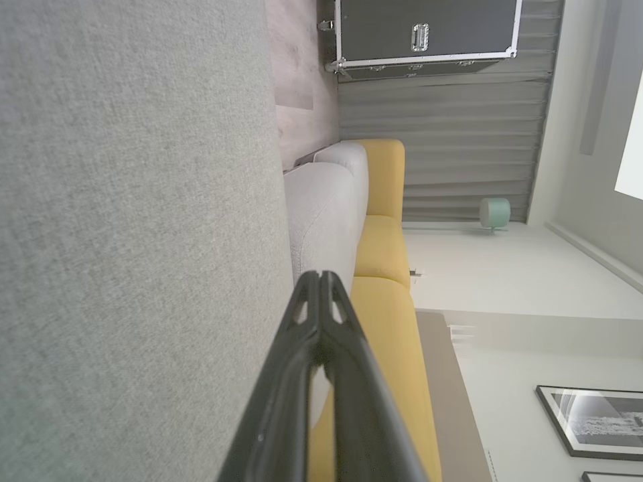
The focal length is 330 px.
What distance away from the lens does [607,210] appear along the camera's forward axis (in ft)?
8.895

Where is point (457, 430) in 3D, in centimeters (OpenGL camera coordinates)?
(53.1, -73.9, -123.6)

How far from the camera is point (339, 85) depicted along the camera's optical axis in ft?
11.085

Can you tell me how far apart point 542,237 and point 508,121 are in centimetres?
120.7

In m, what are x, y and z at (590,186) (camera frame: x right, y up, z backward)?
(2.436, 0.496, -2.950)

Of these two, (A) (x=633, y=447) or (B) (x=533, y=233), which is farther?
(B) (x=533, y=233)

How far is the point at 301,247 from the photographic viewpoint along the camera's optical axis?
0.654 m

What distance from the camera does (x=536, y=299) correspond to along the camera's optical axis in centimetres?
209.8

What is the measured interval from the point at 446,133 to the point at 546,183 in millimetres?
1161

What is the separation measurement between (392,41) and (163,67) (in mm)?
2492

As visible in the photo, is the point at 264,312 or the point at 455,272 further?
the point at 455,272

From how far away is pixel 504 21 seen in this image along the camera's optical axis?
2.086m

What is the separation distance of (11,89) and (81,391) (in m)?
0.101

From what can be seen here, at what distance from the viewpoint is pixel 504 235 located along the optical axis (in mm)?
3286

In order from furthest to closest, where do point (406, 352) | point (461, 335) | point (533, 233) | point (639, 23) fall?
1. point (533, 233)
2. point (639, 23)
3. point (461, 335)
4. point (406, 352)

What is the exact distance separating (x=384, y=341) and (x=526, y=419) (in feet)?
3.132

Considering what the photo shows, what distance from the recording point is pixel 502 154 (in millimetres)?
3431

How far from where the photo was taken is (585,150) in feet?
10.002

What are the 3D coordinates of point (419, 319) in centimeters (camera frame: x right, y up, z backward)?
(59.1, -47.6, -196.4)

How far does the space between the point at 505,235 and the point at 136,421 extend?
11.959 feet

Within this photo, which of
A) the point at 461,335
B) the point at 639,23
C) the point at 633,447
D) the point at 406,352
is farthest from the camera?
the point at 639,23

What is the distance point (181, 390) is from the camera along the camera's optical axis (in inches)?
6.61

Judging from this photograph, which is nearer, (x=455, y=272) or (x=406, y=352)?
(x=406, y=352)
